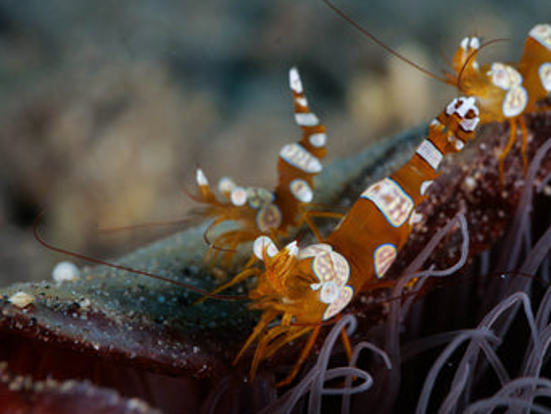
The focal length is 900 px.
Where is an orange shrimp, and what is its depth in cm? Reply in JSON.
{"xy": [345, 248], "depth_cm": 4.4}
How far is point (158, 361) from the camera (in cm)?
4.0
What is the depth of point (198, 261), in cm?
5.0
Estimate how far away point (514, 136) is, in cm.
4.9
